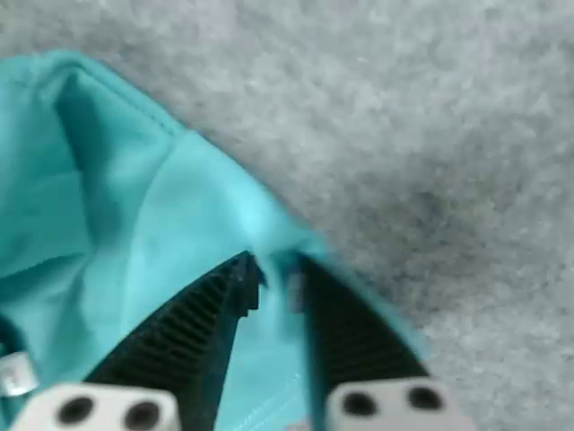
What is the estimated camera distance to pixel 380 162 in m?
0.10

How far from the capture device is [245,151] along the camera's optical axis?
0.10 m

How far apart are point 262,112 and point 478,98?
0.05 metres

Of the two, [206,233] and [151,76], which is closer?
[151,76]

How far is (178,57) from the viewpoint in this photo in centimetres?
9.4

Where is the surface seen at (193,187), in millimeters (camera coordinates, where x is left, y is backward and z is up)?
(24, -110, 6)

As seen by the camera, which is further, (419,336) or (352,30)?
(419,336)

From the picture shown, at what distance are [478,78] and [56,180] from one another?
110 mm

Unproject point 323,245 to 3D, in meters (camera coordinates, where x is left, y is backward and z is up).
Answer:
(-0.012, -0.118, -0.010)

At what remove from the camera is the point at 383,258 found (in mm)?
120

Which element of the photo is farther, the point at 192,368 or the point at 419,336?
the point at 419,336

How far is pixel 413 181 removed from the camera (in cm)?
10.7

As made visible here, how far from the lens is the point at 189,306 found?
0.337ft

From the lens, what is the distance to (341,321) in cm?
9.9

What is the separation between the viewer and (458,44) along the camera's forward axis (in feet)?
0.29

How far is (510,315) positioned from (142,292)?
11.7 centimetres

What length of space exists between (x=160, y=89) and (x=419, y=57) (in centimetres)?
6.0
